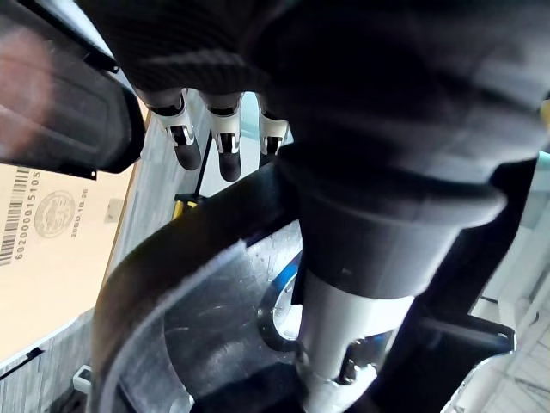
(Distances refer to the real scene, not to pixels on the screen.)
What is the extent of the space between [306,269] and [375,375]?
52 mm

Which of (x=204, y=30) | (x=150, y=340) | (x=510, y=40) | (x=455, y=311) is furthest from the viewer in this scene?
(x=455, y=311)

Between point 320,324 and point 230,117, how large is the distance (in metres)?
0.12

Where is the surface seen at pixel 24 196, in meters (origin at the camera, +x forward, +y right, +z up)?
(0.273, -0.272, 0.019)

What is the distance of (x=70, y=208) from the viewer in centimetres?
34.0

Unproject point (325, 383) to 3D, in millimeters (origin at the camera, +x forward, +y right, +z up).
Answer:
(95, 16, -61)

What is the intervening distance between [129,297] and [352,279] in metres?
0.06

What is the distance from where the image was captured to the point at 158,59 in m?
0.08

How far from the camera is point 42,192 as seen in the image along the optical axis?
0.29 meters

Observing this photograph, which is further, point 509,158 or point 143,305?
point 143,305

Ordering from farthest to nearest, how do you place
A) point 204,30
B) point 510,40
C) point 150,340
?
1. point 150,340
2. point 204,30
3. point 510,40

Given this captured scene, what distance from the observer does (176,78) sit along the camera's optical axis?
86mm

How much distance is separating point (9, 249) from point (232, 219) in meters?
0.34

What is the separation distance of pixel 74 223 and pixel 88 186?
0.05 m

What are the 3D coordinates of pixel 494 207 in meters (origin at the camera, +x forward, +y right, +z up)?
(0.052, 0.043, 0.001)

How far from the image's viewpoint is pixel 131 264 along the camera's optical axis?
0.08 meters

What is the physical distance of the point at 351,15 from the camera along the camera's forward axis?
0.156 feet

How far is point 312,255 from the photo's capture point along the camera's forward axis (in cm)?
7.3

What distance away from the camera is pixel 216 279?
143 mm

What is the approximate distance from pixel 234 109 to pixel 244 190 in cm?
7.6

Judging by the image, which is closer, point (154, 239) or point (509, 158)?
point (509, 158)

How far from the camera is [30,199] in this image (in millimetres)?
280

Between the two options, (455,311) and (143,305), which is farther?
(455,311)
